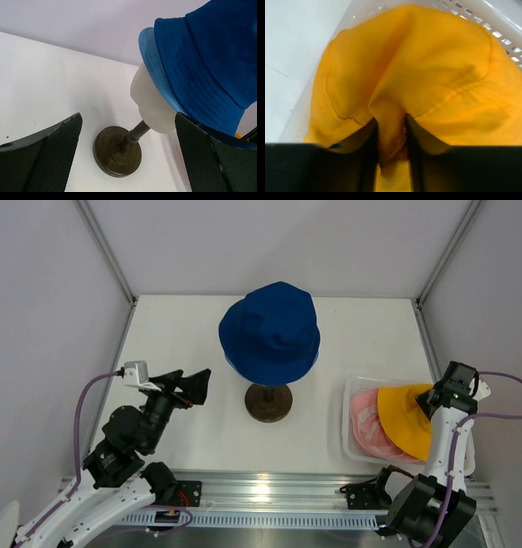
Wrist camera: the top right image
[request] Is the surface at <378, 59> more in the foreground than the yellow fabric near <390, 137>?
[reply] No
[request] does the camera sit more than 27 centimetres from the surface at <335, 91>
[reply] No
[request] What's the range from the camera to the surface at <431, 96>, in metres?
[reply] About 0.137 metres
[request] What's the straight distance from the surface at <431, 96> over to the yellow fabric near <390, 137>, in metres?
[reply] About 0.048 metres
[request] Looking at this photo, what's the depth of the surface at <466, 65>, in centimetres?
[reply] About 13.6 centimetres
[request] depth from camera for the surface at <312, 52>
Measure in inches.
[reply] About 11.2 inches
